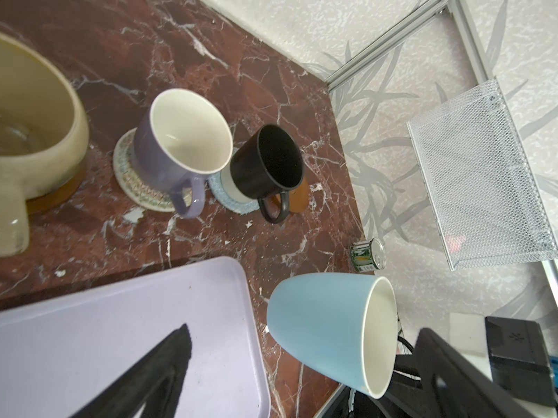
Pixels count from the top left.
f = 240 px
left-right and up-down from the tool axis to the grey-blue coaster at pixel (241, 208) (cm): left by 9.6, down by 8.2
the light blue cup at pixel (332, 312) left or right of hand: right
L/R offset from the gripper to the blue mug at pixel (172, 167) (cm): left by 12.7
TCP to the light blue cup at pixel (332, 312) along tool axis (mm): 67
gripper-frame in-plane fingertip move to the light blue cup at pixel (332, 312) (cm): right by 2.4, down by 6.3
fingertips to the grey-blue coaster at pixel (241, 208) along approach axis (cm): 27.4
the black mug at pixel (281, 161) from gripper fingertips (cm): 30.2
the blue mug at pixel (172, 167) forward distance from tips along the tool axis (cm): 15.9
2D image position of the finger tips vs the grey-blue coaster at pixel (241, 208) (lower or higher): lower
